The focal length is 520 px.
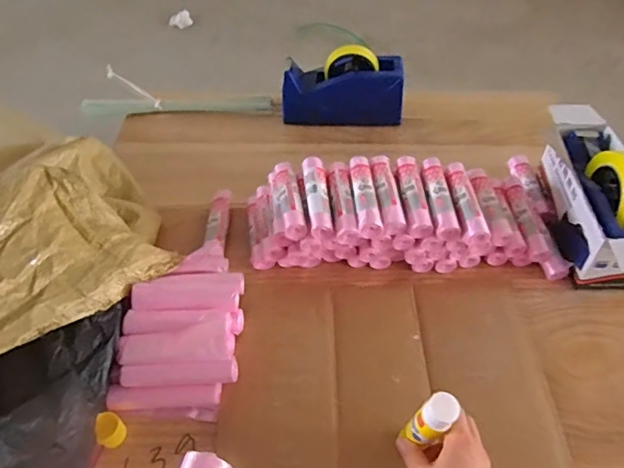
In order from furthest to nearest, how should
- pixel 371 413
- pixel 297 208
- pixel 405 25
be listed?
pixel 405 25 → pixel 297 208 → pixel 371 413

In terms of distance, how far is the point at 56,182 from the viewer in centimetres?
64.4

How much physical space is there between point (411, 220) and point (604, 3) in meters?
2.039

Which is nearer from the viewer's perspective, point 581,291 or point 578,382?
point 578,382

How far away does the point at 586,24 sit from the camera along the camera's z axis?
2.002 m

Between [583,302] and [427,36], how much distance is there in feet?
5.138

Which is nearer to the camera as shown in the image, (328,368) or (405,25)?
(328,368)

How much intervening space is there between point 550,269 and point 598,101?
132.1 centimetres

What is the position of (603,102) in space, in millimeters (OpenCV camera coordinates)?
(975, -440, 1727)

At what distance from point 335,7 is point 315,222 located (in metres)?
1.720

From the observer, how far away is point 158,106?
922mm

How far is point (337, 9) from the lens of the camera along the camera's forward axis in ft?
6.879

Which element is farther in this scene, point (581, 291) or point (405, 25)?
point (405, 25)

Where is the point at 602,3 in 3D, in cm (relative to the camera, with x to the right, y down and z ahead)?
(118.6, -94.3, 211.1)

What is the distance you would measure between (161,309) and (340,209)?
0.246m

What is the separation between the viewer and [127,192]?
76.6 cm

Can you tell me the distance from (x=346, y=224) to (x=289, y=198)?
3.20 inches

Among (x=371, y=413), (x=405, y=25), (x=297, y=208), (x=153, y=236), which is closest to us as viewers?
(x=371, y=413)

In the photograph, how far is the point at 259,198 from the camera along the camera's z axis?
741mm

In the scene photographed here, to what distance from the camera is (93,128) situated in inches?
38.29

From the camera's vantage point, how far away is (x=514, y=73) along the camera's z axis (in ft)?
6.057

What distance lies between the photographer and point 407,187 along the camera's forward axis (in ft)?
2.196

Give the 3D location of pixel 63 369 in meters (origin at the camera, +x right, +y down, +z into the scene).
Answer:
(-0.243, 0.132, 0.519)
